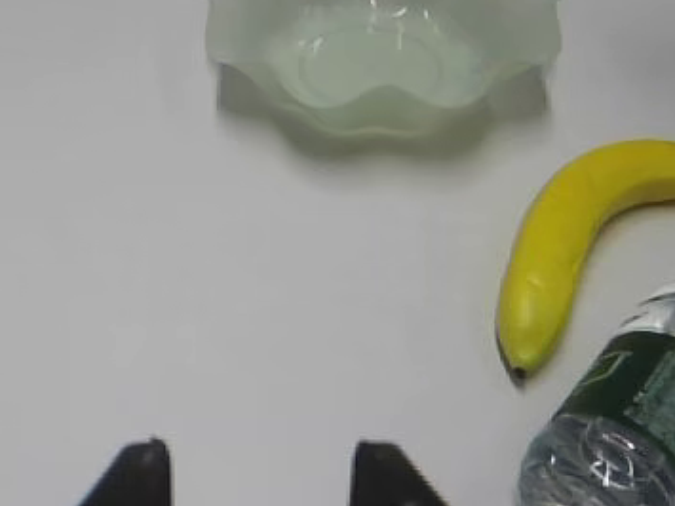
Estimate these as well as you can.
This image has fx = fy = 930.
(1) How far away does the spot at [666, 210] sit from the point where this was shot in centimetres? Number only.
Solution: 53.1
(2) Verify: the spot at [350, 147] has smaller depth from the camera than the spot at [364, 486]. (Y/N)
Solution: N.
(3) Given the spot at [495, 291] and the spot at [449, 58], return the one farther from the camera.
Solution: spot at [449, 58]
(4) depth check: the spot at [97, 371] vs the spot at [649, 421], which is farther
Solution: spot at [97, 371]
(5) Estimate how far the spot at [649, 421] lies from the spot at [364, 486] in the physical scene. I need it in centimetres. Number only.
Solution: 28.3
(6) Based on this photo, what's the distance between the spot at [495, 291] and the spot at [449, 58] in centimetres? Number only.
Solution: 19.5
